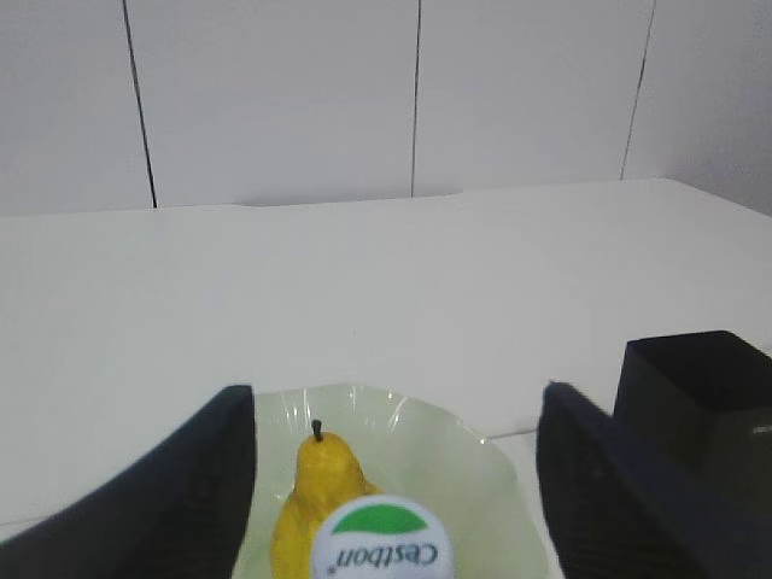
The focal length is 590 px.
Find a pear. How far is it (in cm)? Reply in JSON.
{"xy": [316, 483], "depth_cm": 28.3}
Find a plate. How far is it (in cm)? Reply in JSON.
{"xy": [460, 452], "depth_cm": 35.5}
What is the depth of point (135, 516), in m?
0.073
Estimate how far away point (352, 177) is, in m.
0.944
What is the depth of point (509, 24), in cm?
89.4
